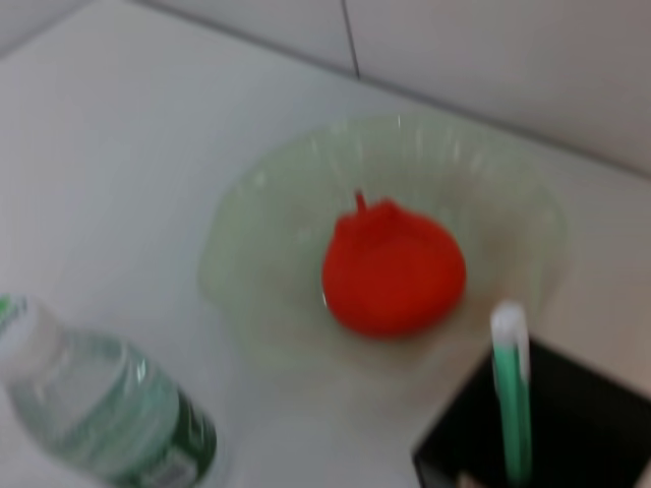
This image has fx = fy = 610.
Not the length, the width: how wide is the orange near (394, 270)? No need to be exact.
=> 8 cm.
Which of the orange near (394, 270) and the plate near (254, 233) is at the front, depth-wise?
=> The orange.
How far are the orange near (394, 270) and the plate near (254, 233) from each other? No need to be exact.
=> 12 cm.
